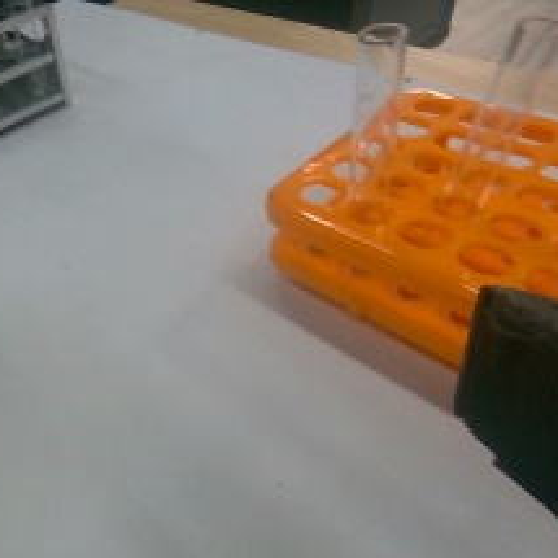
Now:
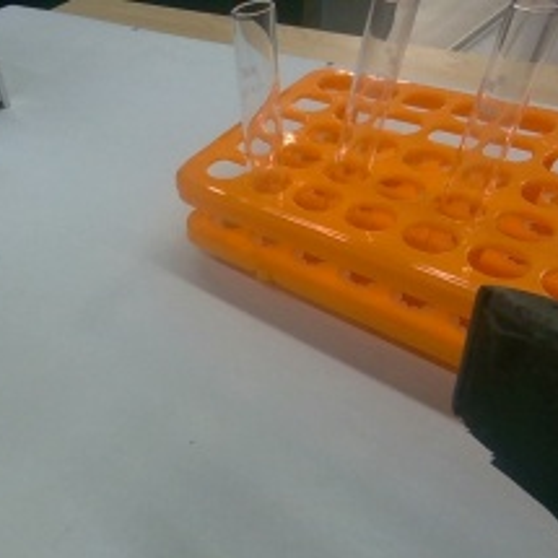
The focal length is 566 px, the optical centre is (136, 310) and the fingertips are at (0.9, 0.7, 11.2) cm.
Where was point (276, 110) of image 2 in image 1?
[388, 136]
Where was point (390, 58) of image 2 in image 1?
[523, 90]
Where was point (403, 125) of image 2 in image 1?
[515, 159]
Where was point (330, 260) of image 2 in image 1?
[427, 297]
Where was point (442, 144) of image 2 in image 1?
[555, 180]
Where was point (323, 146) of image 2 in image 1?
[426, 176]
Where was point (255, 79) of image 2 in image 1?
[371, 104]
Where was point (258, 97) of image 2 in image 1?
[371, 123]
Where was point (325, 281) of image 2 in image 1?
[422, 319]
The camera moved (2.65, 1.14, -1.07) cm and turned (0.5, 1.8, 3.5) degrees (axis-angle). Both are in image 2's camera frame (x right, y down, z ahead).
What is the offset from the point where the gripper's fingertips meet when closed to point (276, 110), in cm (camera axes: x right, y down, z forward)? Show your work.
Same point in image 1: (388, 136)
Lens distortion: small
Without the rotation = (388, 136) rotated by (-0.5, -1.8, -3.5) degrees = (356, 129)
Disparity in x = 356 − 276 = 80 px
Pixels from centre = 356 − 136 = 220 px
Depth = (focal length × move right − pixels from centre × move ahead) / disparity = (566 × 2.65 − 220 × (-1.07)) / 80 = (1499.9 − (-235.4)) / 80 = 1735.3 / 80 = 21.7 cm
Right of the camera = (x − centre x) × depth / focal length = (276 − 136) × 21.7 / 566 = 5.4 cm
Down from the camera = (y − centre y) × depth / focal length = (110 − 310) × 21.7 / 566 = -7.7 cm
From the fingertips = (right, down, depth) − fingertips = (5.4, -7.7, 21.7) − (0.9, 0.7, 11.2) = (4.5, -8.4, 10.5) cm
Would the fingertips close on that exact spot? no
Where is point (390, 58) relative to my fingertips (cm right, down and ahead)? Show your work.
Same point in image 1: (523, 90)
Lens distortion: small
Without the rotation = (523, 90) rotated by (-0.5, -1.8, -3.5) degrees = (483, 78)
Disparity in x = 483 − 390 = 93 px
Pixels from centre = 483 − 136 = 347 px
Depth = (focal length × move right − pixels from centre × move ahead) / disparity = (566 × 2.65 − 347 × (-1.07)) / 93 = (1499.9 − (-371.29)) / 93 = 1871.19 / 93 = 20.1 cm
Right of the camera ≈ 9.1 cm
Down from the camera ≈ -9.1 cm
From the fingertips = (right, down, depth) − fingertips = (9.1, -9.1, 20.1) − (0.9, 0.7, 11.2) = (8.2, -9.8, 8.9) cm
Would the fingertips close on that exact spot? no
